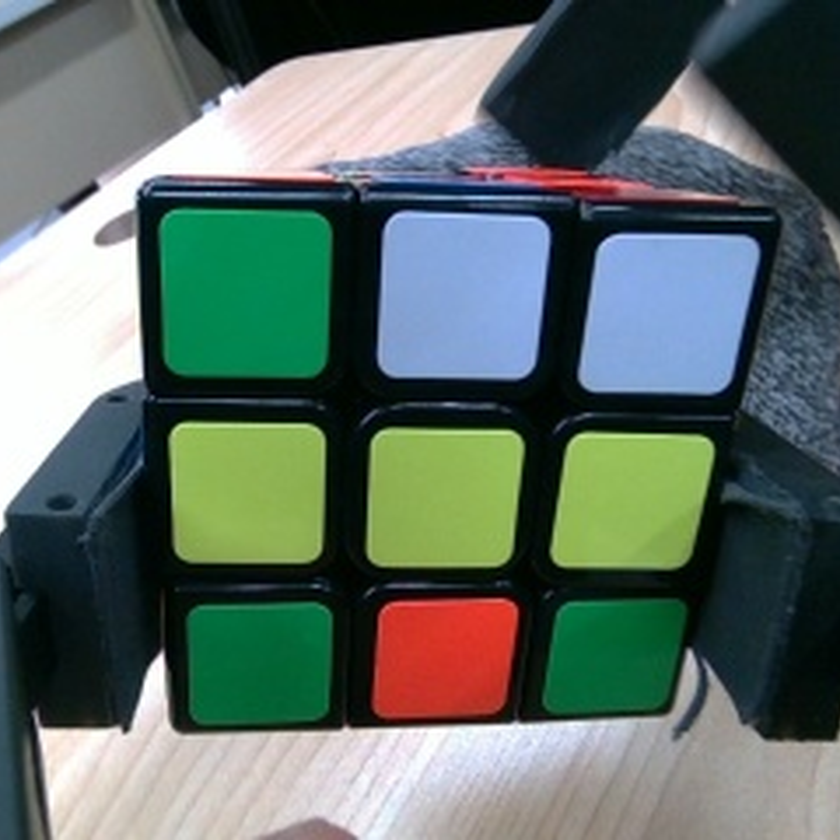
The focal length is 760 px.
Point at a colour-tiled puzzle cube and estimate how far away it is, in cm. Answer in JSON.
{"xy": [449, 348], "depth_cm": 7.6}
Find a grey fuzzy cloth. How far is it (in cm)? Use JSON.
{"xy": [799, 404], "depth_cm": 16.1}
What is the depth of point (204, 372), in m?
0.077
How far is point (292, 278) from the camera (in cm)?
7.4
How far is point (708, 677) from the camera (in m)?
0.149
